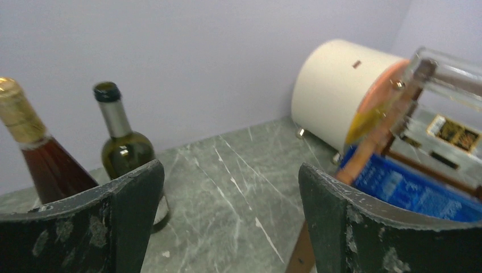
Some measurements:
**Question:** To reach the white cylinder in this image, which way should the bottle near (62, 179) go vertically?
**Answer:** up

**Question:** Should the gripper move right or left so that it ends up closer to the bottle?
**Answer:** left

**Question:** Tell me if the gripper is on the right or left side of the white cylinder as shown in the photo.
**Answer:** left

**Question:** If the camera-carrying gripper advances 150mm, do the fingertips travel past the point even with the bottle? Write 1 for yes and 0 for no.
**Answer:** 1

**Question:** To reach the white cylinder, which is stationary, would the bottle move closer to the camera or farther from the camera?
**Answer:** farther

